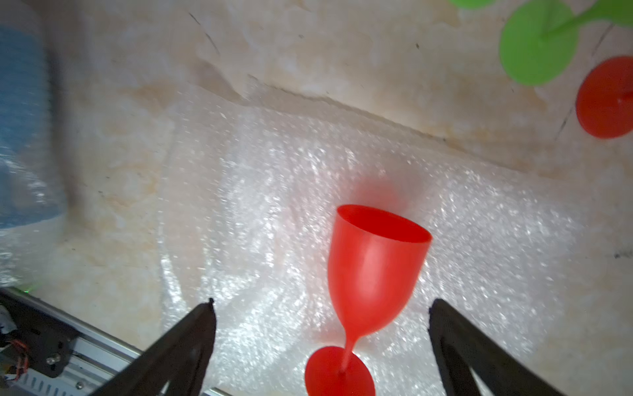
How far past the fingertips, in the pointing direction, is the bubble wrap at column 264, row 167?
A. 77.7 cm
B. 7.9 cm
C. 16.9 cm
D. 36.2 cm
C. 16.9 cm

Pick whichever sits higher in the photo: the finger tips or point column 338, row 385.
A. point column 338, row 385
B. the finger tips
B. the finger tips

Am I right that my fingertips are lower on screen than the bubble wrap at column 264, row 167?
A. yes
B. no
A. yes

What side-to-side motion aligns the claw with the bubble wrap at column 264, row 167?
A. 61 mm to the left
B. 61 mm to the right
A. 61 mm to the left

